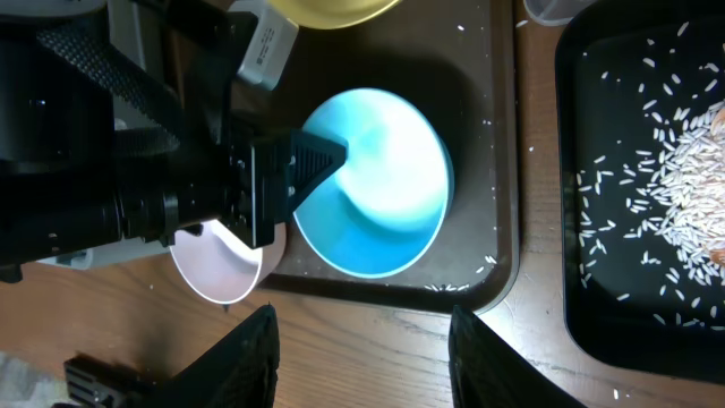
Operator: Will a move to the left bring the gripper farther from the black tray at (615, 329)?
[A] Yes
[B] No
Robot: A
Operator: Toward the light blue bowl at (370, 215), how far does the black tray at (615, 329) need to go in each camera direction: left/right, up/down, forward/back?
[A] right by 14.5 cm, up by 6.6 cm and forward by 5.8 cm
[B] left by 14.5 cm, up by 6.6 cm and forward by 5.8 cm
[C] right by 14.5 cm, down by 6.6 cm and forward by 5.8 cm
[D] left by 14.5 cm, down by 6.6 cm and forward by 5.8 cm
Robot: B
